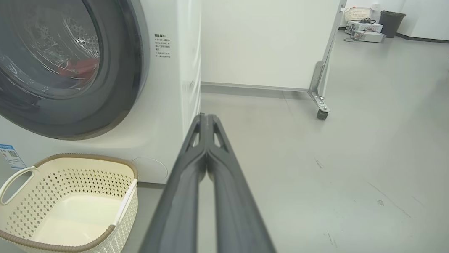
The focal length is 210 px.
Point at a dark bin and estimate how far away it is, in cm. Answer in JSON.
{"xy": [392, 19], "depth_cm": 307.2}
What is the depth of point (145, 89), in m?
0.451
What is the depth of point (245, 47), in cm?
104.3
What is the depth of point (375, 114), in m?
1.064
